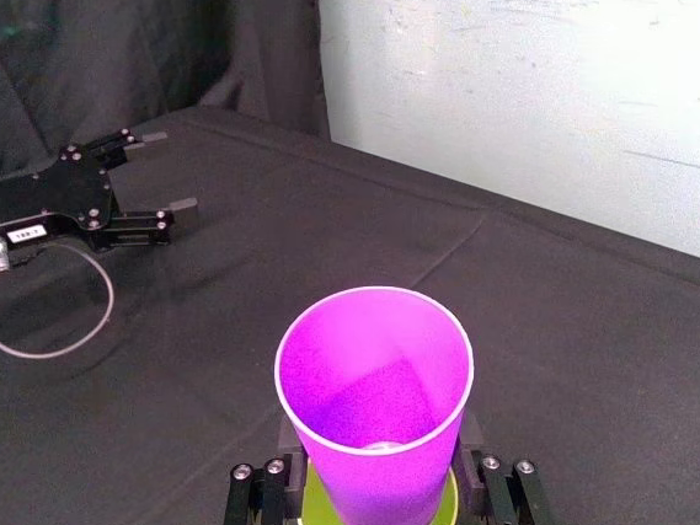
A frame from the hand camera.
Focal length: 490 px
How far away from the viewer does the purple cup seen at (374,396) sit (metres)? 0.183 m.
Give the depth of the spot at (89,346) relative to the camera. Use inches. 15.3 in.
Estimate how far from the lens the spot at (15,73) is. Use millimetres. 657 mm.
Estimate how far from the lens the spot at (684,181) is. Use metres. 0.623 m.
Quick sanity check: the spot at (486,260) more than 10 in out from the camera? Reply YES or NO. YES.
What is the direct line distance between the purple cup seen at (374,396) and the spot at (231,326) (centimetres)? 23.2 cm.
